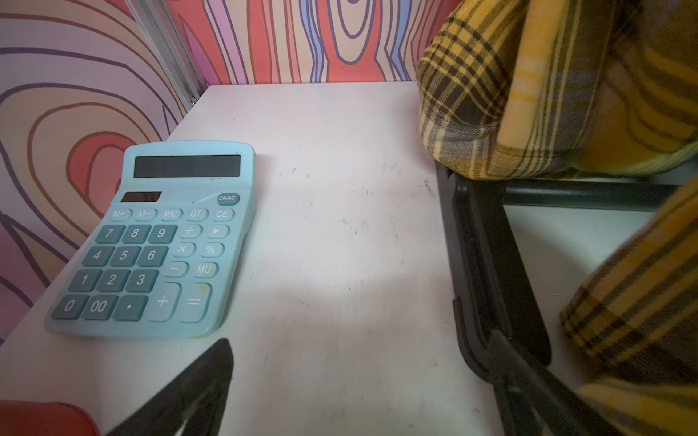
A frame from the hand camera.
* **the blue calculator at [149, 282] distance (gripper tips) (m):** 0.160
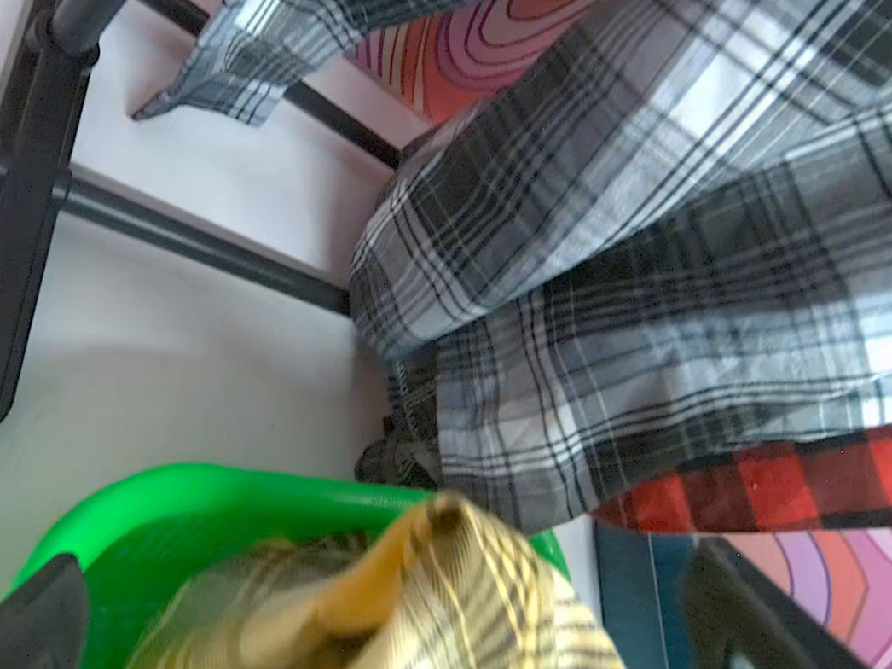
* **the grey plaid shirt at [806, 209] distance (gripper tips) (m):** 0.282
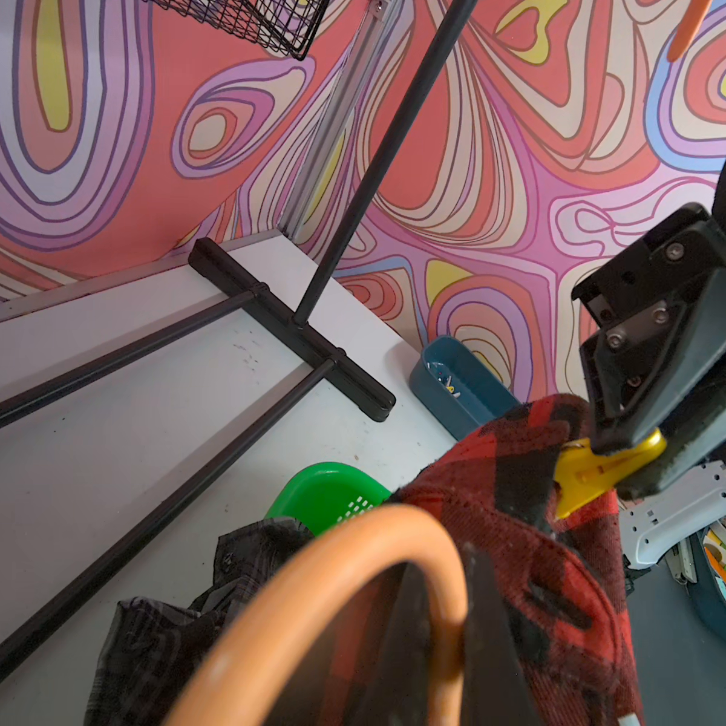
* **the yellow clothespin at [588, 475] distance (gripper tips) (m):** 0.072
